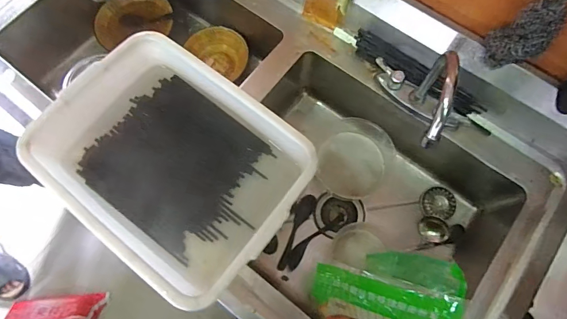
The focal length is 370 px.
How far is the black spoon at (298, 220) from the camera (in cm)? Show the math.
Edges: (313, 195), (277, 269)
Physical size across the line of sight: about 17.8 cm
Apparent size = sqrt((313 - 277)^2 + (269 - 195)^2) = 82 px
Distance = focal length * physical size / apparent size = 370 * 17.8 / 82 = 80.3 cm
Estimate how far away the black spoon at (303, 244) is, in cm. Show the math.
Edges: (287, 265), (343, 215)
Physical size across the line of sight: about 16.5 cm
Apparent size = sqrt((343 - 287)^2 + (265 - 215)^2) = 75 px
Distance = focal length * physical size / apparent size = 370 * 16.5 / 75 = 81.4 cm
